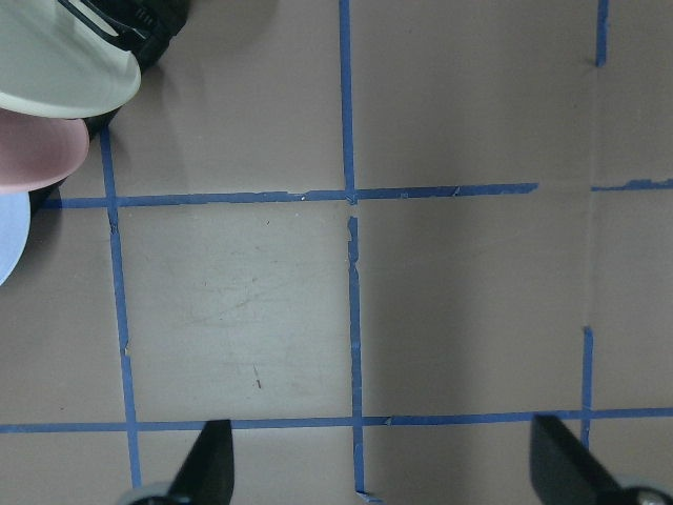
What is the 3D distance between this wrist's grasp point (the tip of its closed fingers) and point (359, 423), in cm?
37.8

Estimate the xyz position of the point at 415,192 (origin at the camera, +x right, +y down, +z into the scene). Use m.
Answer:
(0.076, -0.062, 0.484)

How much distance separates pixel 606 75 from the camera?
465 millimetres

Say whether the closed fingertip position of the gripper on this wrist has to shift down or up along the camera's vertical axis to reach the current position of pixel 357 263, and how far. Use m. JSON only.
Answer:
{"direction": "up", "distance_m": 0.048}

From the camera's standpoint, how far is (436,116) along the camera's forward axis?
0.474m

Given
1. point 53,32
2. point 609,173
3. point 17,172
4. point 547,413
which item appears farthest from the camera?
point 547,413

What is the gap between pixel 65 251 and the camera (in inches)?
19.58

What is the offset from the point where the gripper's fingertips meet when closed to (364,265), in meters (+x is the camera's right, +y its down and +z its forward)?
(0.013, -0.046, 0.335)

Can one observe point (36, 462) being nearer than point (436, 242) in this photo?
No

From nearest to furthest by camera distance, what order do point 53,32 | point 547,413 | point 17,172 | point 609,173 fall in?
point 17,172 → point 53,32 → point 609,173 → point 547,413

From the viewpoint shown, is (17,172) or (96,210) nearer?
(17,172)

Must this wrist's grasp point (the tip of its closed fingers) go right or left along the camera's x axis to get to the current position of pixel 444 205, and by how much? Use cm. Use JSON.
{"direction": "right", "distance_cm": 9.2}

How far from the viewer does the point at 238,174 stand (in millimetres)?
485

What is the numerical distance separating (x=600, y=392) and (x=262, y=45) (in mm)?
492

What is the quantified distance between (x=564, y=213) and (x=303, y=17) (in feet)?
1.040

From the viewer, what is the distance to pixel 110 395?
517 millimetres

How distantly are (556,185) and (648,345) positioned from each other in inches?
7.64

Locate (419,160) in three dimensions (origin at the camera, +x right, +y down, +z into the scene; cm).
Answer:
(7.8, -9.3, 48.0)

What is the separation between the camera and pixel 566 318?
49.9 cm

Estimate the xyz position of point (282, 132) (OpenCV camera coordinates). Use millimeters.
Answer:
(-56, -120, 479)

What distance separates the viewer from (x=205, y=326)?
0.506 metres

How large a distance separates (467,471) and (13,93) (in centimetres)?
53.4

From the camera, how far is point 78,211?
1.612 feet

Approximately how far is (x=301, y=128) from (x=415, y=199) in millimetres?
133

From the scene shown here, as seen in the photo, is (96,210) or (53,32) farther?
(96,210)

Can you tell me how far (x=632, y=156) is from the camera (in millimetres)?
474

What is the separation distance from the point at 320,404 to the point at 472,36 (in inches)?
15.67
